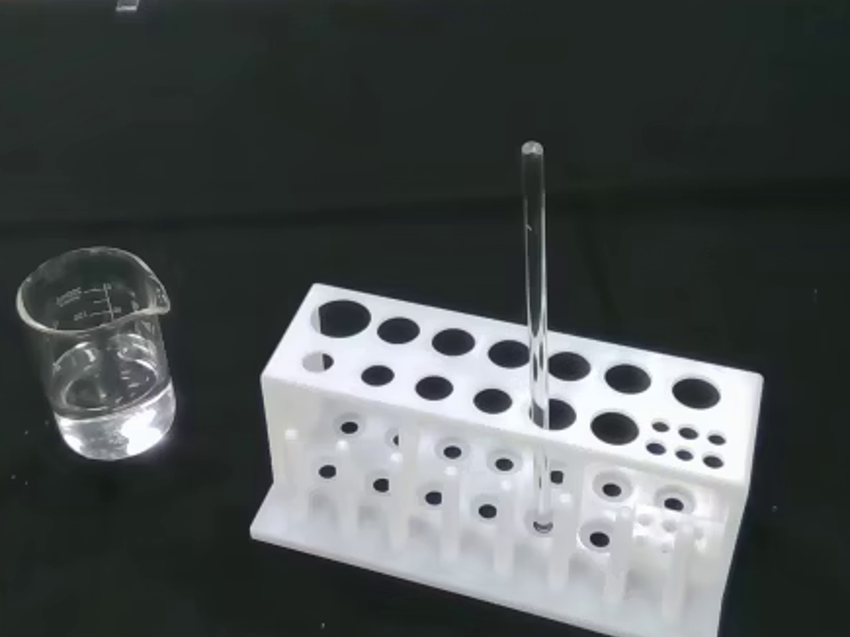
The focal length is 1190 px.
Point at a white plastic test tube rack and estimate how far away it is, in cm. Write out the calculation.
Location: (405, 442)
Edges: (265, 418), (739, 519)
Size in pixels = √((739 - 265)² + (519 - 418)²) = 485 px
True size ≈ 22.6 cm
Distance = focal length × true size / size in pixels = 1190 × 22.6 / 485 = 55.5 cm
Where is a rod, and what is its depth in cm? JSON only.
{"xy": [530, 153], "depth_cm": 43.6}
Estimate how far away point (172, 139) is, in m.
0.882
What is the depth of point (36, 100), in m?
0.927
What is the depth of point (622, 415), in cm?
54.6
